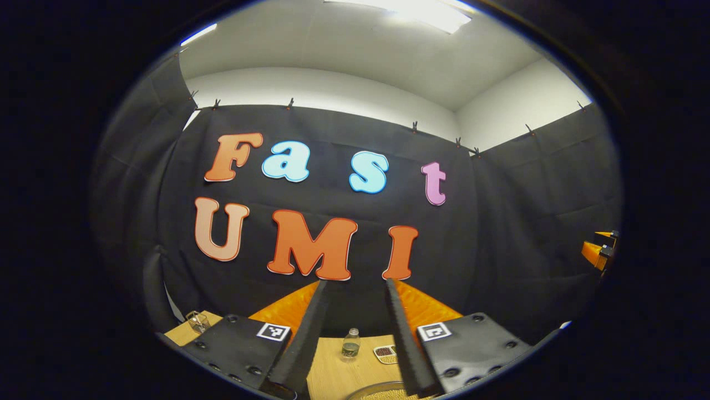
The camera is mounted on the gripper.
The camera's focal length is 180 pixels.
Depth reading at the black cloth wall at (499, 222) (m)? Format: JSON -> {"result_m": 0.64}
Please report the distance between the lens and the spot at (460, 308). Measure in m. Format: JSON -> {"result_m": 0.64}
Please report the distance between the lens and the spot at (278, 271). Measure in m. Format: JSON -> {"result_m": 0.57}
Range to the spot at (333, 187) (m)? Format: JSON -> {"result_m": 0.64}
Give the depth of the spot at (376, 226) relative to the camera. Measure in m. Format: JSON -> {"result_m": 0.62}
Estimate how far from the lens the spot at (317, 214) is. Measure in m. Format: JSON -> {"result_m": 0.60}
please estimate depth for the spot at (297, 239)
Measure in m. Format: JSON -> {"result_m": 0.58}
